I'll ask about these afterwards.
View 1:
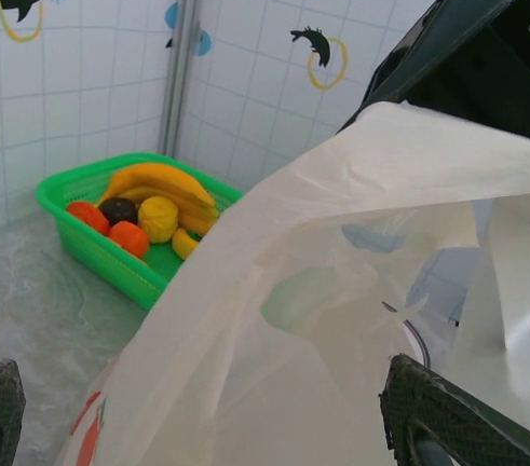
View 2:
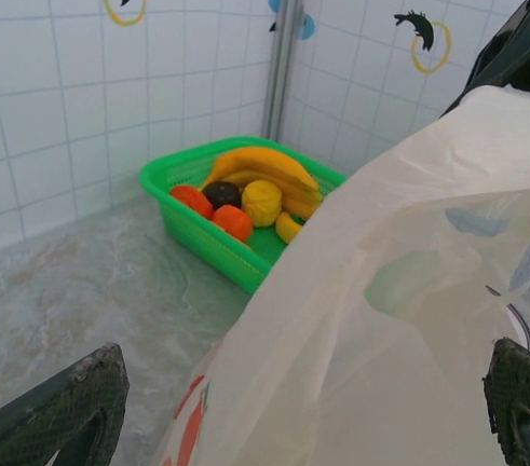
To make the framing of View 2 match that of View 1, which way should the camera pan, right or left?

right

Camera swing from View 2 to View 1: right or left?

right

